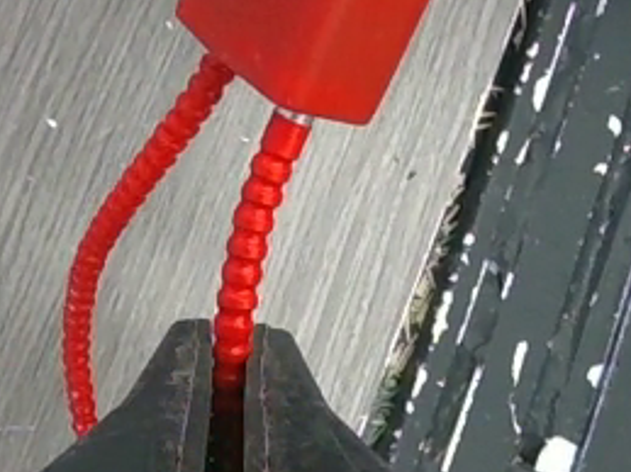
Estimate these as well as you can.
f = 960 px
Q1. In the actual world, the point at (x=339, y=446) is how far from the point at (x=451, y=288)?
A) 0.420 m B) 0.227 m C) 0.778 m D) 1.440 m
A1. B)

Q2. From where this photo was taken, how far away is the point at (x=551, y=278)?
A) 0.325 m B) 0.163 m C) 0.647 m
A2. A)

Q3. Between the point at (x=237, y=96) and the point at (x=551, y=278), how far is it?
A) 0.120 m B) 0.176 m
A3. A)

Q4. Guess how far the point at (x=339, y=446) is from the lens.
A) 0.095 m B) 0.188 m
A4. A)

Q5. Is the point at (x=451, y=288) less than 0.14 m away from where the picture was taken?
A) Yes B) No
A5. B)

